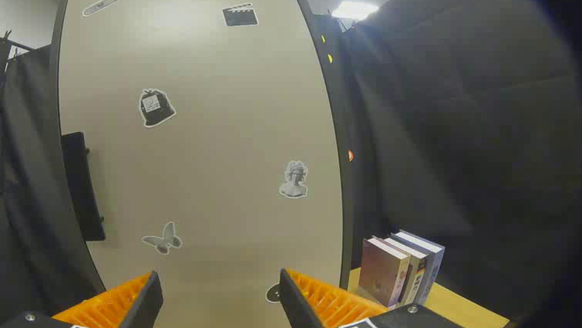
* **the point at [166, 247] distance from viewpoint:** 27 cm
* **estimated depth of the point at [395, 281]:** 42 cm
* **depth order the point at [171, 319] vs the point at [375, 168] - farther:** the point at [375, 168]
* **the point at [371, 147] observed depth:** 103 cm
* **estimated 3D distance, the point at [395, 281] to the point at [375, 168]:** 67 cm
